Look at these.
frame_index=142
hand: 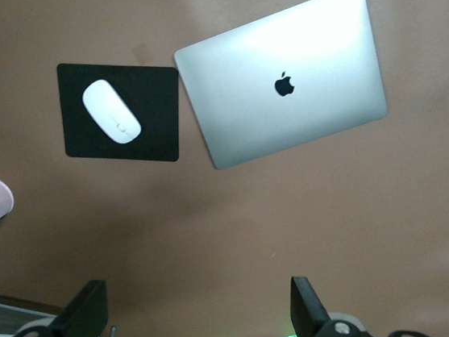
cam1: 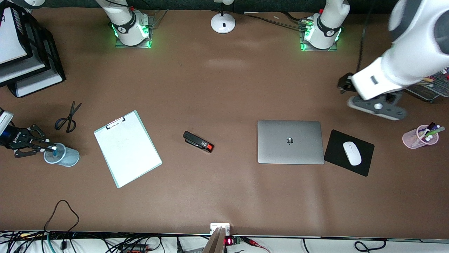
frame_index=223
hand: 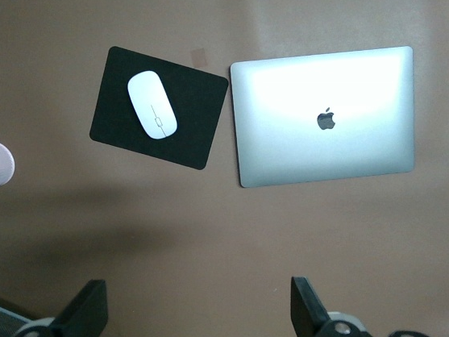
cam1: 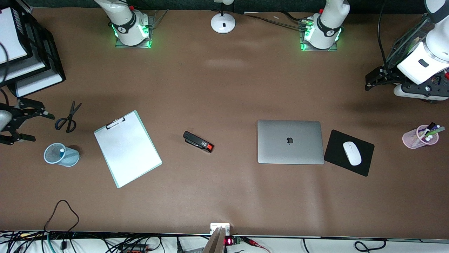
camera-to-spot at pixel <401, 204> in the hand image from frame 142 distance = 22 inches
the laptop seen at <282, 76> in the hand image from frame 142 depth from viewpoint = 20 inches
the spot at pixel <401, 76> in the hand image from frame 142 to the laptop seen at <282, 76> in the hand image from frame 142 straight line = 8 inches
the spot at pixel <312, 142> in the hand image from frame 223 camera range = 21 inches
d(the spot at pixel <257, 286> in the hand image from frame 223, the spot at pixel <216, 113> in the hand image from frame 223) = 13 inches
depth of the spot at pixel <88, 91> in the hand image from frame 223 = 21 inches
